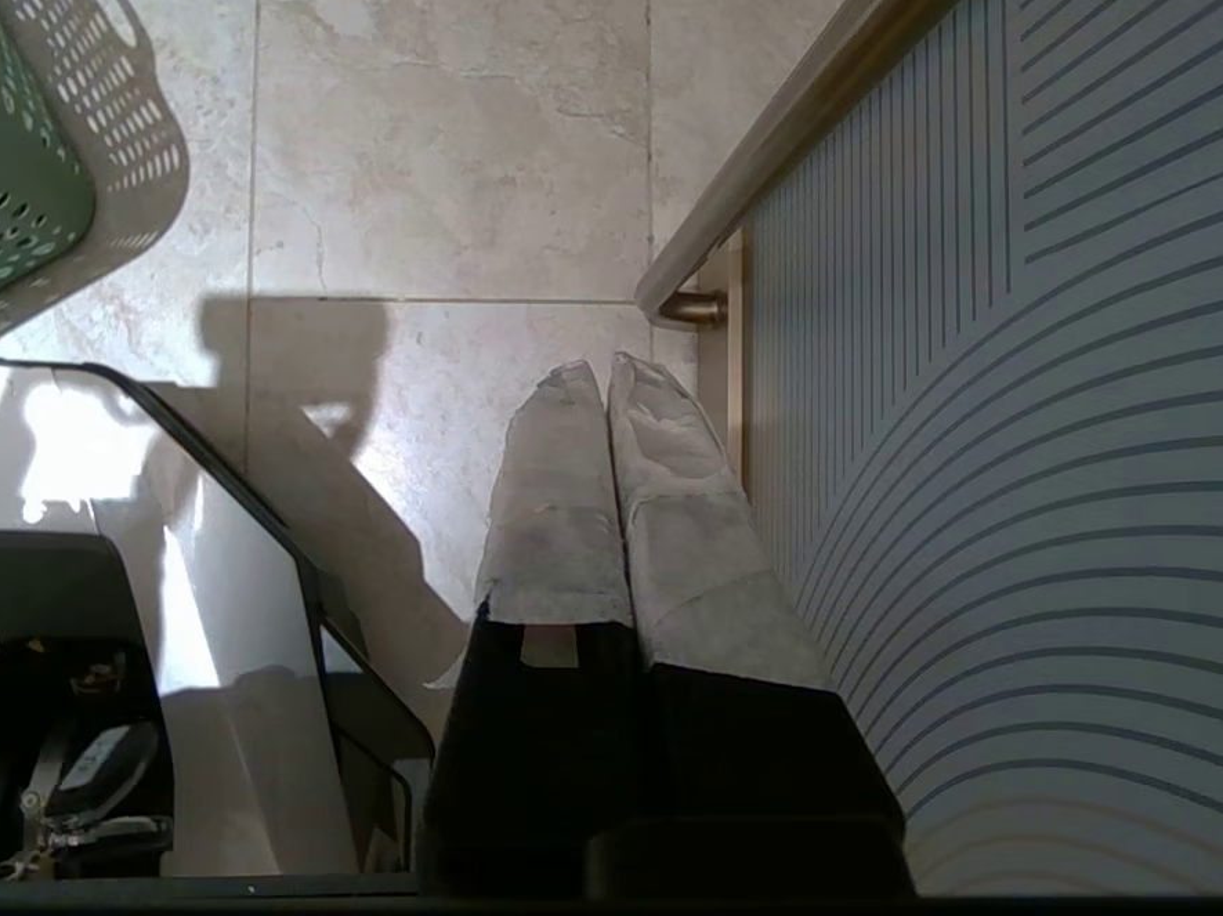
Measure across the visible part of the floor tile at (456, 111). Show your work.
Real size ≈ 32.3 cm
Edge pixels: (257, 111), (646, 111)
Size in the image = 646 − 257 = 389 px
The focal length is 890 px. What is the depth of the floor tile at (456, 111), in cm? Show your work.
Depth = focal length × real size ÷ size in the image = 890 × 32.3 ÷ 389 = 73.9 cm
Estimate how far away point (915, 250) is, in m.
0.378
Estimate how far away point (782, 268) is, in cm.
55.1
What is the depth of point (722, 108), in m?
0.746
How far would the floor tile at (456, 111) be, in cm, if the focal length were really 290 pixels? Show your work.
Depth = focal length × real size ÷ size in the image = 290 × 32.3 ÷ 389 = 24.1 cm
